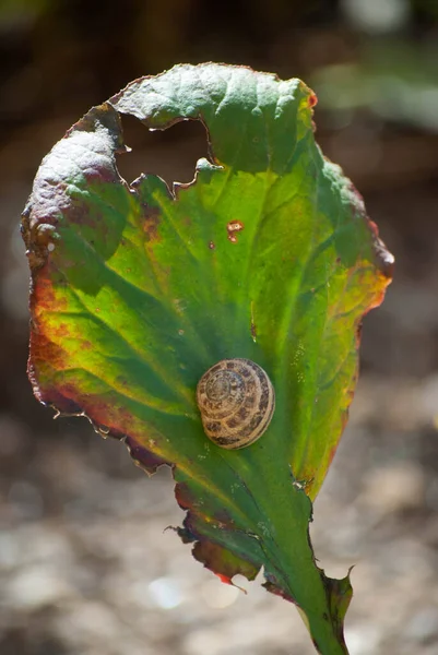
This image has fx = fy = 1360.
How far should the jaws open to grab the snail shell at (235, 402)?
Somewhere near 19 mm.
